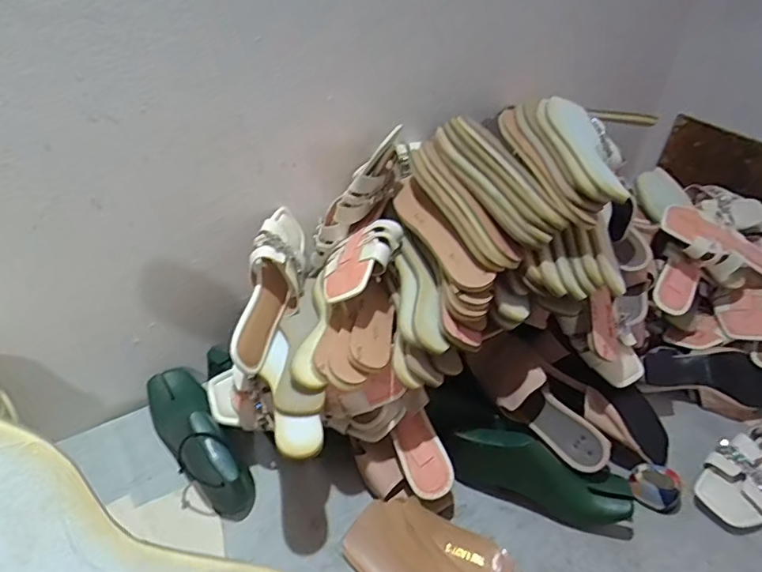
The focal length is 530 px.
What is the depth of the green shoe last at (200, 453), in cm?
71.5
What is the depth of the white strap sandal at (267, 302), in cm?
70.3
